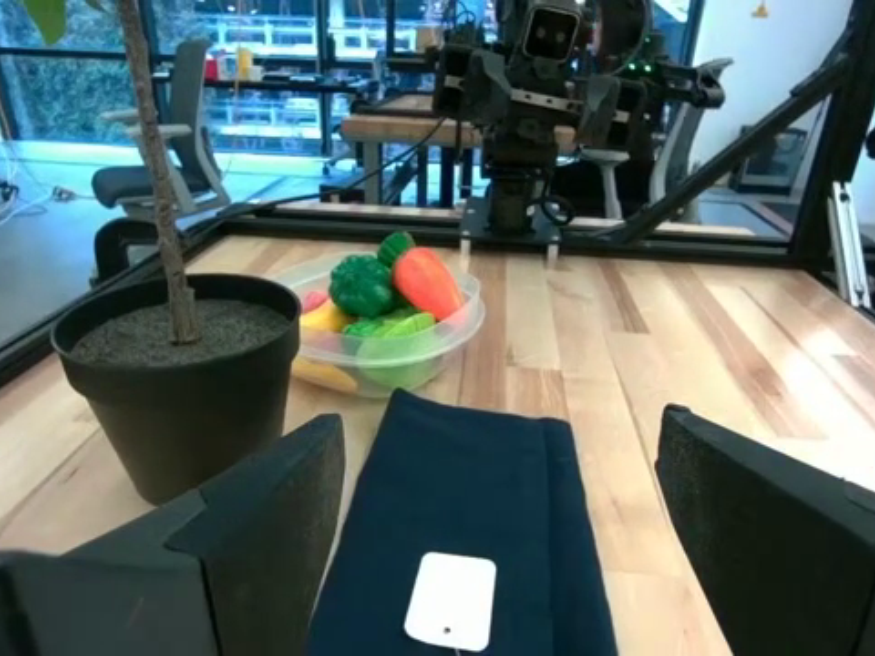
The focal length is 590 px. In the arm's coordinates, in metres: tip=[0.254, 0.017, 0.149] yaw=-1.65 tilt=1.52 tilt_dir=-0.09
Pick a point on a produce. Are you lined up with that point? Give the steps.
Produce: pixel (360, 290)
Spot straight below the gripper: below the image
Offset right in the image ≈ -0.067 m
Offset up in the image ≈ 0.327 m
Image right, in the arm's axes = (cos(yaw), sin(yaw)) = (cos(-1.65), sin(-1.65)) = (-0.079, -0.997)
Image up, in the arm's axes = (-sin(yaw), cos(yaw)) = (0.997, -0.079)
Move = offset right · image right + offset up · image up = -0.067 · (-0.079, -0.997) + 0.327 · (0.997, -0.079) = (0.331, 0.041) m
Goal = tip + move = (0.254, 0.017) + (0.331, 0.041) = (0.585, 0.058) m
Distance to move = √(0.331² + 0.041²) = 0.334 m
Lined up (within 0.02 m)? 0.334 ≥ 0.02, so no
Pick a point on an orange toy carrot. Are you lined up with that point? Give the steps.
Orange toy carrot: pixel (422, 276)
Spot straight below the gripper: below the image
Offset right in the image ≈ -0.022 m
Offset up in the image ≈ 0.335 m
Image right, in the arm's axes = (cos(yaw), sin(yaw)) = (cos(-1.65), sin(-1.65)) = (-0.079, -0.997)
Image up, in the arm's axes = (-sin(yaw), cos(yaw)) = (0.997, -0.079)
Move = offset right · image right + offset up · image up = -0.022 · (-0.079, -0.997) + 0.335 · (0.997, -0.079) = (0.336, -0.005) m
Goal = tip + move = (0.254, 0.017) + (0.336, -0.005) = (0.590, 0.012) m
Distance to move = √(0.336² + (-0.005)²) = 0.336 m
Lined up (within 0.02 m)? 0.336 ≥ 0.02, so no
